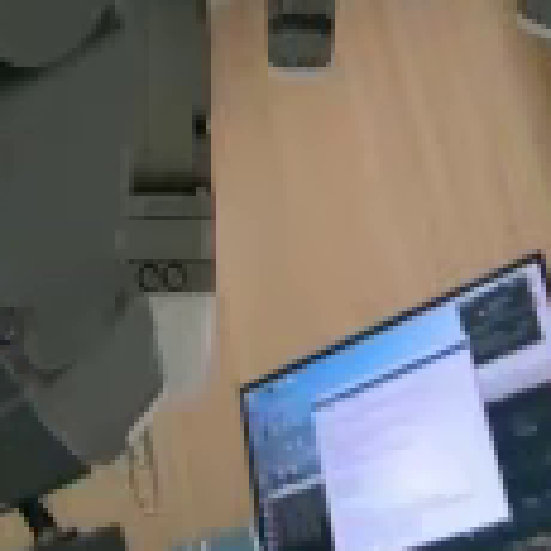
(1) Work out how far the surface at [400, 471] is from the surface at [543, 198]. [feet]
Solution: ~5.0 ft.
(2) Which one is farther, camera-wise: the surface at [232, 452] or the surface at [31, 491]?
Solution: The surface at [232, 452].
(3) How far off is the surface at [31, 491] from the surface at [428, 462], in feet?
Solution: ~2.9 ft.
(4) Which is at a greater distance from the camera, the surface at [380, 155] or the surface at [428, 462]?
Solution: The surface at [380, 155].
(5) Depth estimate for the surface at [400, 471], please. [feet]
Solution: ~2.7 ft.
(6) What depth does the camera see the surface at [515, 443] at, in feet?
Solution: ~2.5 ft.
